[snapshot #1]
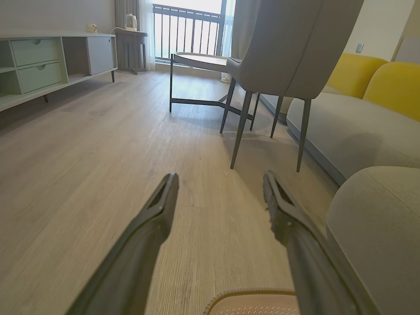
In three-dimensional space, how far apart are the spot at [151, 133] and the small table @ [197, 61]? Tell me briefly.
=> Roughly 57.9 centimeters.
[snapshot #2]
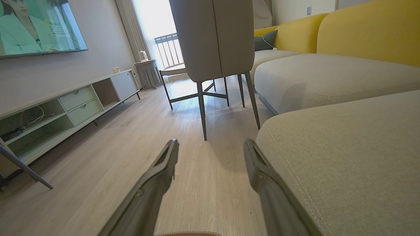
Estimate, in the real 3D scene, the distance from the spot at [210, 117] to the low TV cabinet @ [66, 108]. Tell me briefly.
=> Close to 134.5 centimeters.
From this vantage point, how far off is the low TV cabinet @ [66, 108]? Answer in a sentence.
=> It's 146.8 centimeters away.
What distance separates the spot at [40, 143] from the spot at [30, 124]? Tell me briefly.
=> Roughly 17.4 centimeters in a straight line.
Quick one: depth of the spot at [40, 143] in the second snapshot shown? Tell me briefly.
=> Approximately 136.6 centimeters.
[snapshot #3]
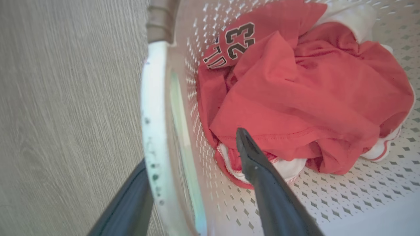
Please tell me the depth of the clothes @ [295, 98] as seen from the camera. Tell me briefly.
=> 14.6 centimeters.
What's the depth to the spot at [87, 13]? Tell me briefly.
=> Close to 19.6 centimeters.
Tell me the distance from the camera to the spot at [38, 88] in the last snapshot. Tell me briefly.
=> 20.4 centimeters or so.
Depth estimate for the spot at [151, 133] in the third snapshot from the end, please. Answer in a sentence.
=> That's 145.5 centimeters.
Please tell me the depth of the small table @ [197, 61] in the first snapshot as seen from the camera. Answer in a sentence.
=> The small table @ [197, 61] in the first snapshot sits about 144.3 centimeters away.
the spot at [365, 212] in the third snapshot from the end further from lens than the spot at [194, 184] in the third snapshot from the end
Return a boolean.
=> false
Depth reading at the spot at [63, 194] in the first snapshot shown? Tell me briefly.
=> Estimated at 88.8 centimeters.
